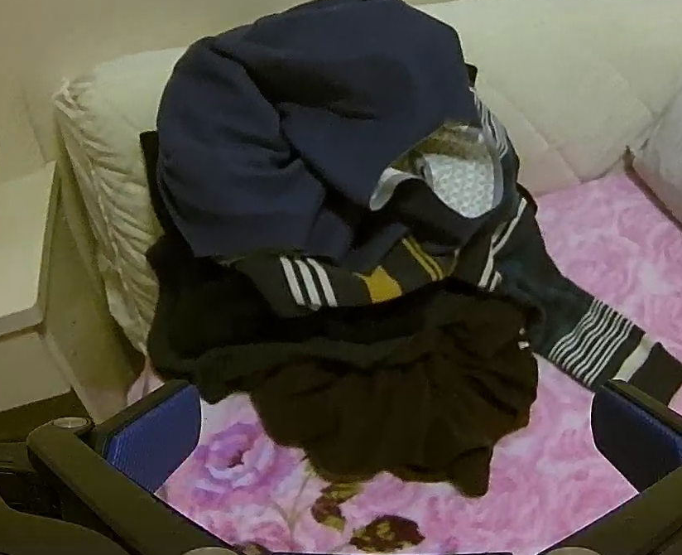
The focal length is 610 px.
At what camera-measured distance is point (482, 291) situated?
0.747 m

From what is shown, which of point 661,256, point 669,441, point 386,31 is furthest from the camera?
point 661,256

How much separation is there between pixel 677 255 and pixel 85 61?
3.282 feet

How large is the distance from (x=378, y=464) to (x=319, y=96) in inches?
16.03

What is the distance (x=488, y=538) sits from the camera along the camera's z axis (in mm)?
594

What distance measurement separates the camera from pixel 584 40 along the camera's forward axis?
3.033 feet

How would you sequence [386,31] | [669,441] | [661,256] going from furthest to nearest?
1. [661,256]
2. [386,31]
3. [669,441]

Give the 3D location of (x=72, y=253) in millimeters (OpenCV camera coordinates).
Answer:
(-450, -34, 966)

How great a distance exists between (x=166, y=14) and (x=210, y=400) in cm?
58.9

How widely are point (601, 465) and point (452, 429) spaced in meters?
0.187

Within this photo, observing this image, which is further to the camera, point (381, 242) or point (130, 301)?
point (130, 301)

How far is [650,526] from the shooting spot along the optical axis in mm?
65

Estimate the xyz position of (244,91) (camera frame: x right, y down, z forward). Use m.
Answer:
(-0.110, -0.207, 0.669)

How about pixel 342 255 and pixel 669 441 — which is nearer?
pixel 669 441

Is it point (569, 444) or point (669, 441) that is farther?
point (569, 444)

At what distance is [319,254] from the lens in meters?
0.667

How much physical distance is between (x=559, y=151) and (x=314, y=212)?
53.3 centimetres

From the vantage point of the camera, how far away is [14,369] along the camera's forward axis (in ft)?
2.434

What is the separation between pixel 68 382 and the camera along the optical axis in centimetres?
79.0

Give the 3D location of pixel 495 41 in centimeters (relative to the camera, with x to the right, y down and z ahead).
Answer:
(23.7, -36.3, 88.8)

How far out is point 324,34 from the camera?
0.664 meters

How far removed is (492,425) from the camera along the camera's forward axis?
68.5 cm

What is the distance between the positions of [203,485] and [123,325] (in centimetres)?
52.6
